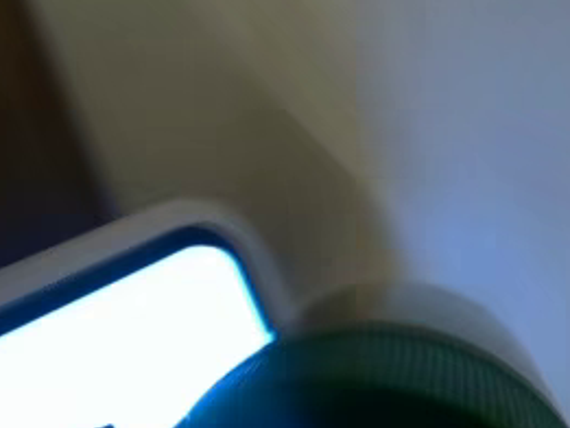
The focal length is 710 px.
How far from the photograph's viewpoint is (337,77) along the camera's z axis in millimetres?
221

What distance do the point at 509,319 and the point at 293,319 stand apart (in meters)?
0.06

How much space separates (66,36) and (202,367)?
0.16 meters

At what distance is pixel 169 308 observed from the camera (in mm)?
183

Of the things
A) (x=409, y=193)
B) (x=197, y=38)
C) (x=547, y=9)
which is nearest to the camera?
(x=547, y=9)

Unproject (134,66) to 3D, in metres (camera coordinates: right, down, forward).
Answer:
(-0.055, -0.054, 0.268)

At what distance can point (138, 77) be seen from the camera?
0.879 feet

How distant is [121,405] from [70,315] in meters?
0.03

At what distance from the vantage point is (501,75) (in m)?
0.19

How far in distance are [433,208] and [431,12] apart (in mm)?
58

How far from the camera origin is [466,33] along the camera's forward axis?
19.5cm

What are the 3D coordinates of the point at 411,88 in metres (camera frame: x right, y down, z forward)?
(0.038, -0.037, 0.208)

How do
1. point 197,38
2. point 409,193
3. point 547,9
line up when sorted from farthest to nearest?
point 197,38 > point 409,193 > point 547,9

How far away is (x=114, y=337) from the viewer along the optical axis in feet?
0.57

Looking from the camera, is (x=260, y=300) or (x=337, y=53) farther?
(x=337, y=53)

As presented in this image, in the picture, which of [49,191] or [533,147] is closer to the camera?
[533,147]

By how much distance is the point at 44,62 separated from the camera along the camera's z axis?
10.95 inches

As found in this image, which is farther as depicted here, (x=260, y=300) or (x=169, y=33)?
(x=169, y=33)

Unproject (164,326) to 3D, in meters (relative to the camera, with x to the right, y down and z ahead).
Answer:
(-0.030, 0.028, 0.182)

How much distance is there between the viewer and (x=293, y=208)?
0.791 feet

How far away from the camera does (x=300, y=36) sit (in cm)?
22.5

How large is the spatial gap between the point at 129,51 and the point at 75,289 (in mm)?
123

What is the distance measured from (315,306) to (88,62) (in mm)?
129
